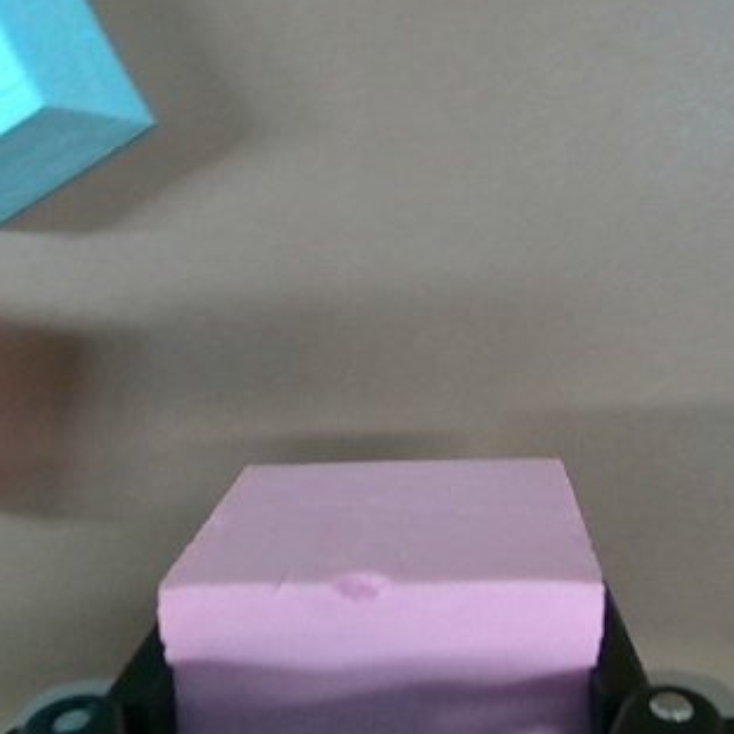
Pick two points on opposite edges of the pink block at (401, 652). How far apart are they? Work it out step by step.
Physical size ≈ 6.0 cm
Endpoints: (168, 652), (595, 652)
Size in the image = 595 - 168 = 427 px
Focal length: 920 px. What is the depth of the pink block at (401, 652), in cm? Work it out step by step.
Distance = focal length × physical size / size in the image = 920 × 6.0 / 427 = 12.9 cm
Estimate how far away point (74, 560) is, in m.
0.278
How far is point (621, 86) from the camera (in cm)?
25.0
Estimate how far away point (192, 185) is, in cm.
26.4
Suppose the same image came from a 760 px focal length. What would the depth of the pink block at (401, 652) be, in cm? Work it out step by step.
Distance = focal length × physical size / size in the image = 760 × 6.0 / 427 = 10.7 cm
